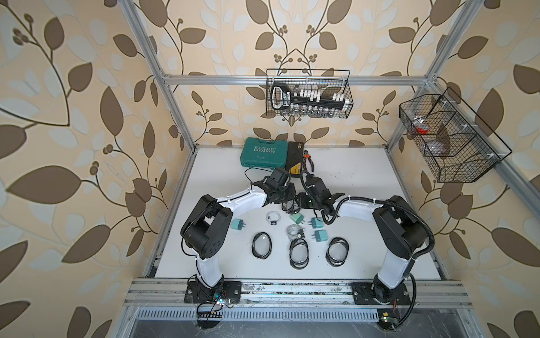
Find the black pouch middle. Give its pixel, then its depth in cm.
(299, 246), 86.2 cm
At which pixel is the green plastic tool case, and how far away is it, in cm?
(256, 151), 114.2 cm
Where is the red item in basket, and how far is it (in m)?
(419, 130), 0.827 m
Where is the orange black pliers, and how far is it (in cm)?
(306, 155), 117.3 cm
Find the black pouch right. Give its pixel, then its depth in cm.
(335, 254), 83.4 cm
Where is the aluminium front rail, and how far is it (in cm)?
(299, 292), 76.9 cm
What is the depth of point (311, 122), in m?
1.13
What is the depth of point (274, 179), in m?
0.73
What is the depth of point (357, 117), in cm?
110.5
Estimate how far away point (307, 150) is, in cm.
121.3
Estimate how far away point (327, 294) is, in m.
0.76
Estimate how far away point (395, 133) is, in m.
1.17
